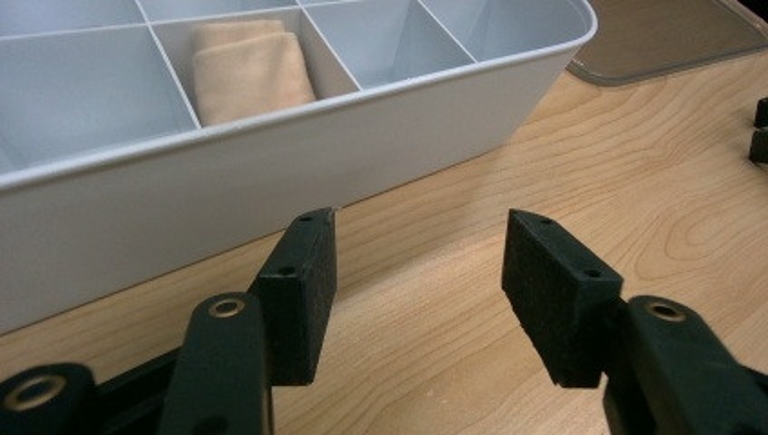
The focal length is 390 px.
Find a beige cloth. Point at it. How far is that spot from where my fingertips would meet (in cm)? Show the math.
Where the fingertips would meet: pixel (417, 244), depth: about 11.4 cm
Beige cloth: pixel (252, 80), depth: about 15.4 cm
Forward = object depth - fingertip depth = 15.4 - 11.4 = 4.0 cm
Right of the fingertips: about -6.1 cm
Down from the fingertips: about -6.1 cm
Straight-line distance = sqrt(forward^2 + right^2 + down^2) = sqrt(4.0^2 + (-6.1)^2 + (-6.1)^2) = 9.5 cm
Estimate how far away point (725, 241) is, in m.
0.238
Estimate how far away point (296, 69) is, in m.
0.172
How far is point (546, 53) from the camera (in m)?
0.156
